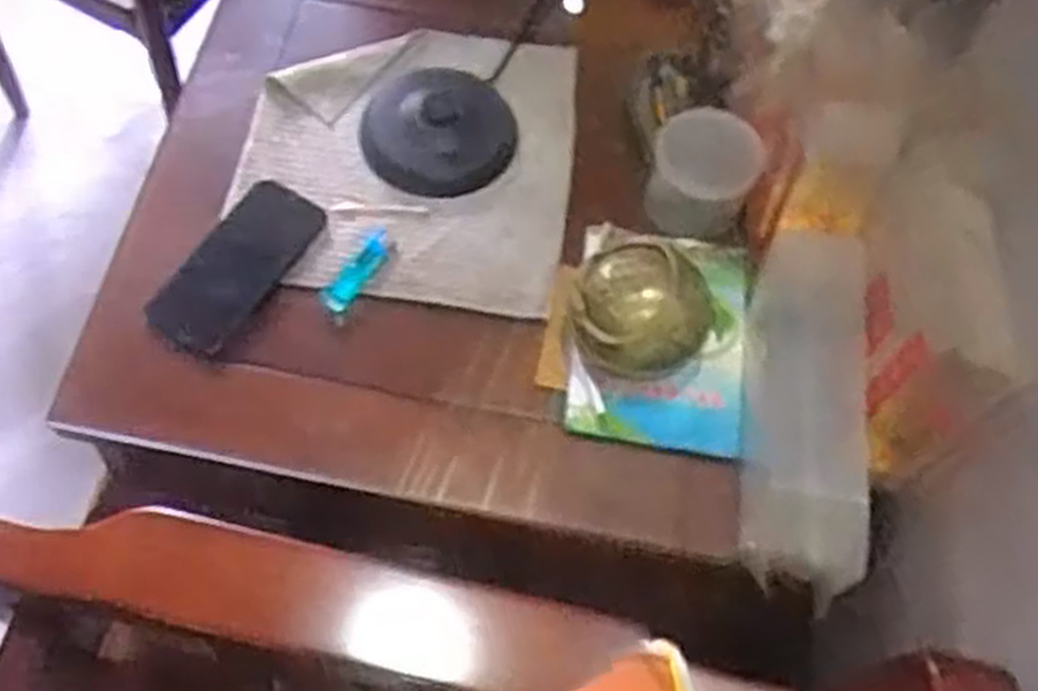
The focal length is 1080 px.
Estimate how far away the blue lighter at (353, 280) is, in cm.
89.2
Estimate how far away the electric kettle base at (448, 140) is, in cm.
95.4
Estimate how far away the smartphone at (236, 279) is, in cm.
91.3
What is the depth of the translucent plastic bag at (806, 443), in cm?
75.0
